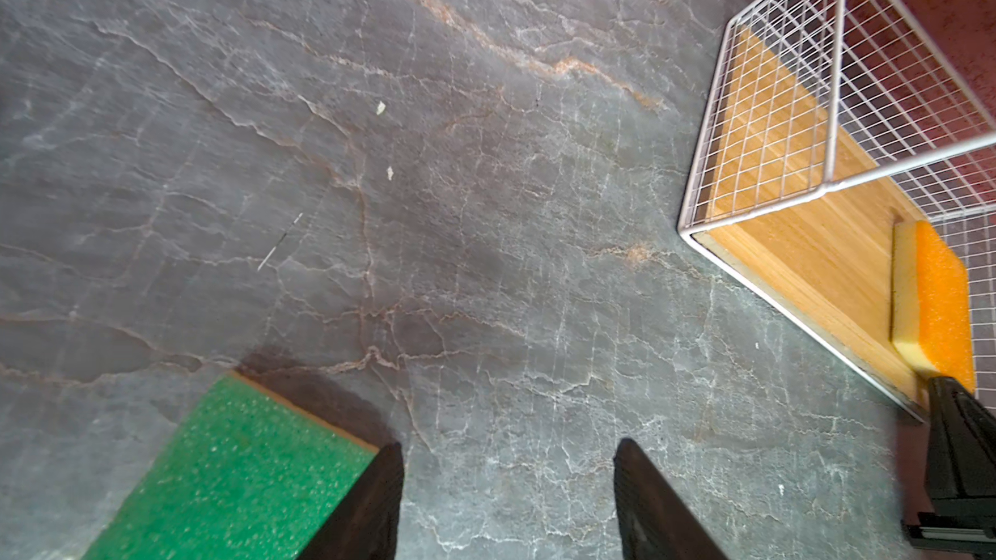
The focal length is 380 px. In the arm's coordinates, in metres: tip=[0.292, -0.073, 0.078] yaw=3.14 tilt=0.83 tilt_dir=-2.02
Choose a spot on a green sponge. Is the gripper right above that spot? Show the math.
Green sponge: pixel (254, 471)
Going straight down, the gripper lands at: (429, 421)
Error right in the image ≈ -0.057 m
Error up in the image ≈ -0.007 m
Image right, in the arm's axes = (cos(yaw), sin(yaw)) = (cos(3.14), sin(3.14)) = (-1.000, 0.002)
Image up, in the arm's axes = (-sin(yaw), cos(yaw)) = (-0.002, -1.000)
Move = error right × image right + error up × image up = -0.057 × (-1.000, 0.002) + (-0.007) × (-0.002, -1.000) = (0.057, 0.007) m
Goal = tip + move = (0.292, -0.073) + (0.057, 0.007) = (0.349, -0.066) m
Distance to move = √(0.057² + 0.007²) = 0.057 m
Lined up (within 0.02 m)? 0.057 ≥ 0.02, so no
